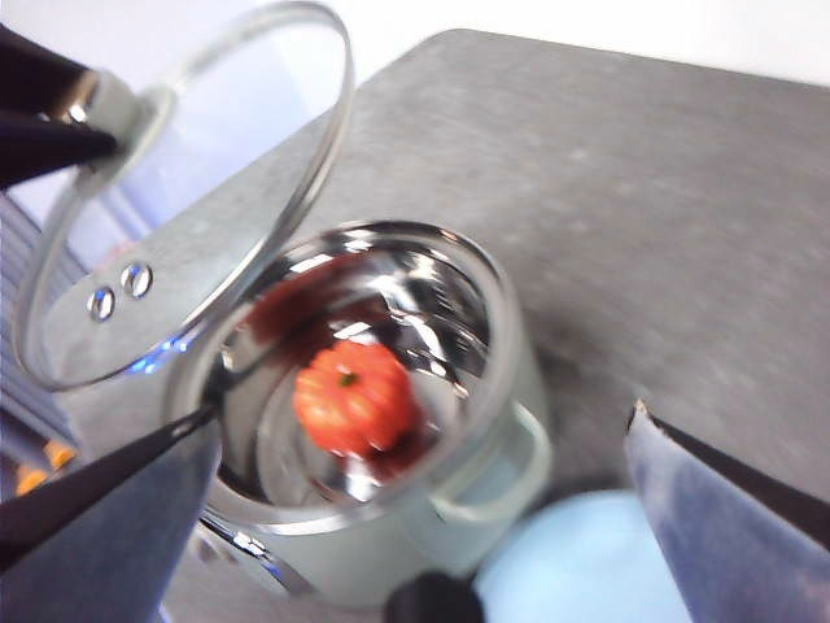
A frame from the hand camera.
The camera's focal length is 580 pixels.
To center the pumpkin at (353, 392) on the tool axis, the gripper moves 4.6cm left and 11.6cm down.
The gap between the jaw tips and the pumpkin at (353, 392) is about 25.3cm.
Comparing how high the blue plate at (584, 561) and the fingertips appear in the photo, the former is lower.
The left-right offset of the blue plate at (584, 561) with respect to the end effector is 1.5cm right.
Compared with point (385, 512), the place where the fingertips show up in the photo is higher.
